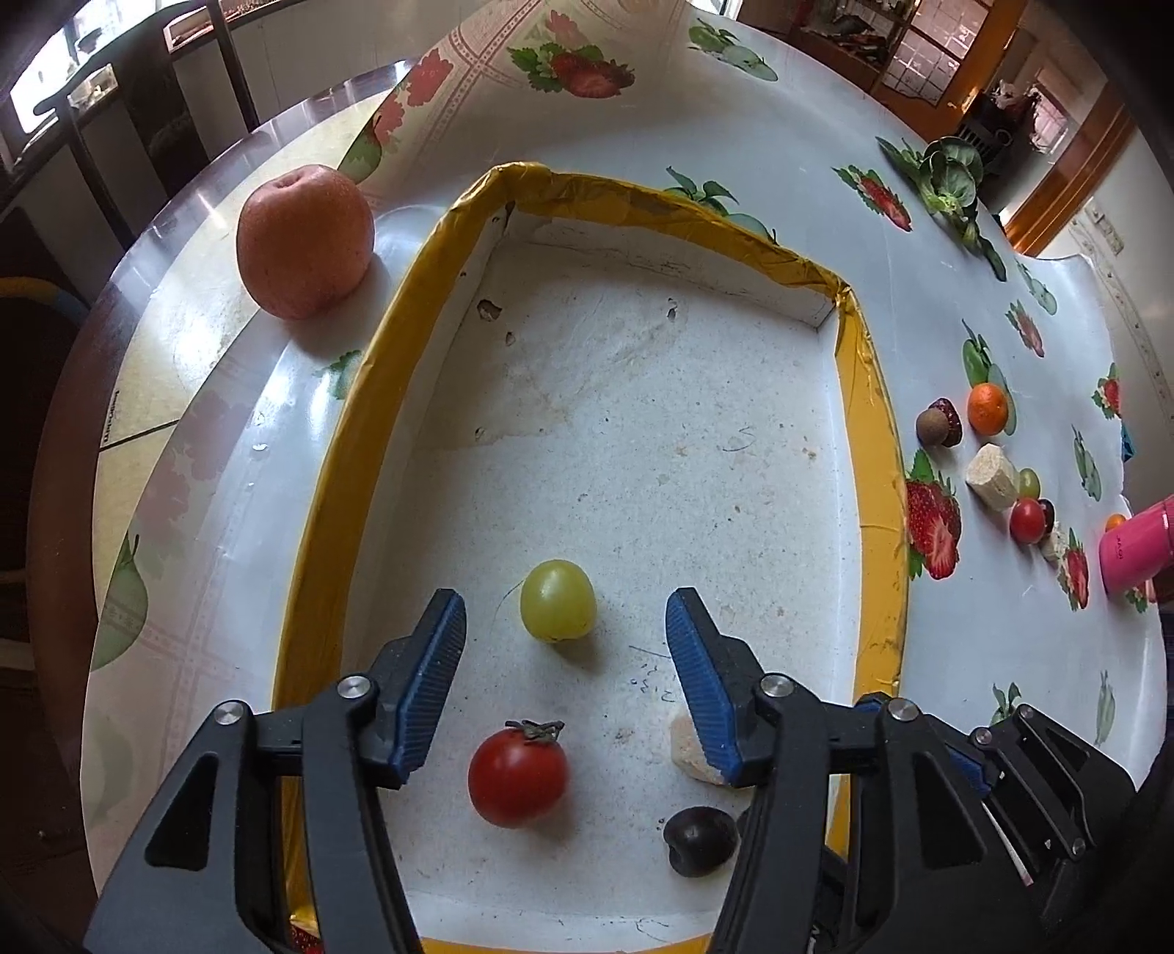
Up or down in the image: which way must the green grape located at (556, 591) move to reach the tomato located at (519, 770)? down
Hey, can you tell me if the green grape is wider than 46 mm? No
